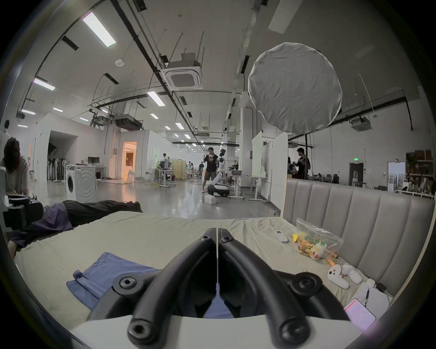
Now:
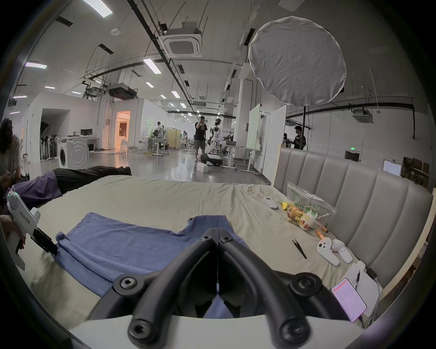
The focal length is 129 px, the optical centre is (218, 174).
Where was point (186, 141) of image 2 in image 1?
[191, 171]
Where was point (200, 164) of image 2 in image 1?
[208, 195]
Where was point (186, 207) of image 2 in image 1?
hidden
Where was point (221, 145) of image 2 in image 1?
[227, 174]
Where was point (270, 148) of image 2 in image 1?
[275, 173]
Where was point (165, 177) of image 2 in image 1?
[173, 210]
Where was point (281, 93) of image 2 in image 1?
[282, 124]
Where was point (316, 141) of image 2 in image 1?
[319, 159]
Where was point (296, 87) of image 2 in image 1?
[296, 116]
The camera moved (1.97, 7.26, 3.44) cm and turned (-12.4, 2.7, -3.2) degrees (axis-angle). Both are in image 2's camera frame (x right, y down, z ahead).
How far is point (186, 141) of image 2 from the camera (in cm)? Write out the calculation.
Match in image 1: (191, 171)
Lens distortion: small
Without the rotation = (191, 171) rotated by (12.4, -2.7, 3.2) degrees = (185, 141)
Disparity in x = 185 - 186 = -1 px, too small to triangulate
Depth: about 671.4 cm
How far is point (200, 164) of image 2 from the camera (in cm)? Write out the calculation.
Match in image 1: (208, 195)
Lens distortion: small
Without the rotation = (208, 195) rotated by (12.4, -2.7, 3.2) degrees = (202, 166)
Disparity in x = 202 - 200 = 2 px, too small to triangulate
Depth: about 334.1 cm
